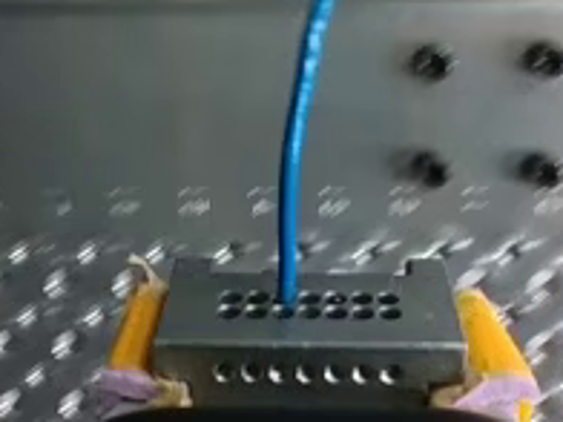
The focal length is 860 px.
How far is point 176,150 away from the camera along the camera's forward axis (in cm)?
24.1

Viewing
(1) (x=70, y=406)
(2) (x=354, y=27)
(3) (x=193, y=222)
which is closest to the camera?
(2) (x=354, y=27)

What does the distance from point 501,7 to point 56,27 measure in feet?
0.387

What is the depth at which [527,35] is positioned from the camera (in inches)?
8.81

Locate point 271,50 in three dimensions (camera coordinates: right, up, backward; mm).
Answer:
(-3, 43, -230)

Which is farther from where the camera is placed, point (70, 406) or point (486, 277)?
point (70, 406)

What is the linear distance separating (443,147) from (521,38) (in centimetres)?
3.5

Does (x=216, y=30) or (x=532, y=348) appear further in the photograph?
(x=532, y=348)

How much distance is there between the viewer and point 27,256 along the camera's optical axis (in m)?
0.254

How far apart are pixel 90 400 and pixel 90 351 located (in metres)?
0.017

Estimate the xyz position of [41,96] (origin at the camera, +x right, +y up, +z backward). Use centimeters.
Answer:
(-6.6, 3.2, -23.8)

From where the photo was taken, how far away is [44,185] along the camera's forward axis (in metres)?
0.247

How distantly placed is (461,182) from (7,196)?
12.8 cm

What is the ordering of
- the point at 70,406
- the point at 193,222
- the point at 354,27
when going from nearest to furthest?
the point at 354,27 → the point at 193,222 → the point at 70,406

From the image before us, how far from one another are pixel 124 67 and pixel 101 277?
0.205 feet

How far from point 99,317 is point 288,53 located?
0.318ft

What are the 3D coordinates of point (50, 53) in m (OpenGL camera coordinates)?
(-0.063, 0.043, -0.235)

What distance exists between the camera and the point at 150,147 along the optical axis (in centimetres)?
24.1

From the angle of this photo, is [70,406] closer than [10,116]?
No

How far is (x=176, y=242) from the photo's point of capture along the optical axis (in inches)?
9.82

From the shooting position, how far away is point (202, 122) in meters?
0.237

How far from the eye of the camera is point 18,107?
240mm

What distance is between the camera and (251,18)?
0.747 ft
